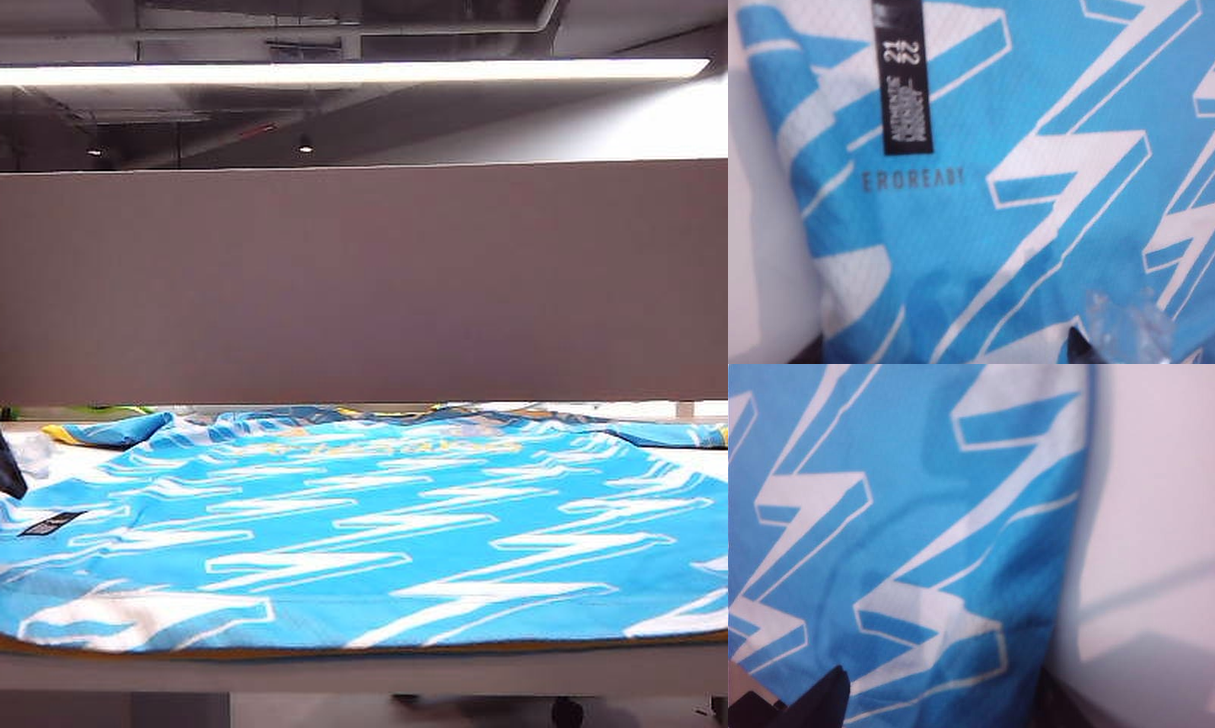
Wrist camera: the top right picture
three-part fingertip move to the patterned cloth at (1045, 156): 3.1 centimetres to the right; 2.0 centimetres up; 6.8 centimetres forward
